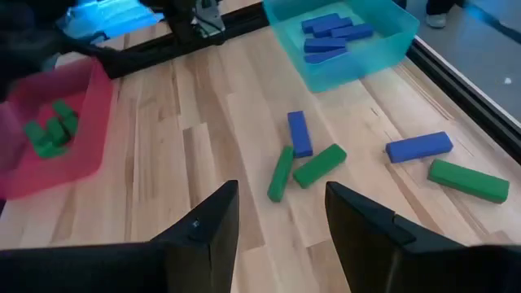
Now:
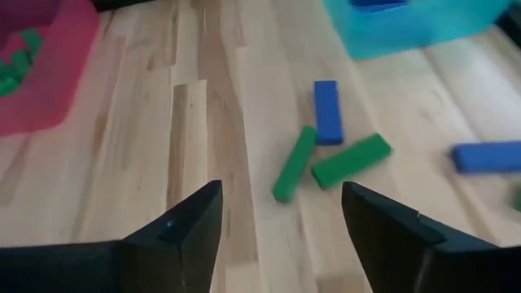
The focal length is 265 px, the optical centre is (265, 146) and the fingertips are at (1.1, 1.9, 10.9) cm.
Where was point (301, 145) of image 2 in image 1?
[283, 159]
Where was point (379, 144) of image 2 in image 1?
[338, 151]
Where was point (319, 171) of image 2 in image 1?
[298, 175]
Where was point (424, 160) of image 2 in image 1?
[369, 158]
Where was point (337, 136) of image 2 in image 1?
[308, 149]
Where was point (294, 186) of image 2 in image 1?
[283, 189]
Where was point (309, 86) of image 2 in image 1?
[284, 117]
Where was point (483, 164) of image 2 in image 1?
[408, 154]
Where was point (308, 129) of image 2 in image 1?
[287, 147]
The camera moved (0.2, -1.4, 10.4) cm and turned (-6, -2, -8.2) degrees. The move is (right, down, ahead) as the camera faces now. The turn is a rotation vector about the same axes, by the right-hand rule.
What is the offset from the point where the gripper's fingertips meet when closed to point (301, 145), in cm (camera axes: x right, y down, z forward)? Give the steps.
In image 1: (283, 159)
Lens distortion: small, but the point shifts too little to triangulate reliably
Depth by eye ≈ 26.0 cm
Right of the camera = (x − centre x) × depth / focal length = (301 − 265) × 26.0 / 265 = 3.5 cm
Down from the camera = (y − centre y) × depth / focal length = (145 − 146) × 26.0 / 265 = -0.1 cm
From the fingertips = (right, down, depth) − fingertips = (3.5, -0.1, 26.0) − (1.1, 1.9, 10.9) = (2.4, -2.0, 15.1) cm
Would the fingertips close on that exact spot? no
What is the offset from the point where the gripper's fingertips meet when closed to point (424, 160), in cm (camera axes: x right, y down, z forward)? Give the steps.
In image 1: (369, 158)
Lens distortion: small
Corrected for the turn = (369, 158) rotated by (6, 2, 8.2) degrees = (379, 146)
Parallax in x = 379 − 424 = -45 px
Pixels from centre = 379 − 265 = 114 px
Depth = (focal length × move right − pixels from centre × move ahead) / parallax = (265 × 0.2 − 114 × 10.4) / (-45) = (53 − 1185.6) / (-45) = -1132.6 / (-45) = 25.2 cm
Right of the camera = (x − centre x) × depth / focal length = (424 − 265) × 25.2 / 265 = 15.1 cm
Down from the camera = (y − centre y) × depth / focal length = (160 − 146) × 25.2 / 265 = 1.3 cm
From the fingertips = (right, down, depth) − fingertips = (15.1, 1.3, 25.2) − (1.1, 1.9, 10.9) = (14.0, -0.6, 14.3) cm
Would the fingertips close on that exact spot? no
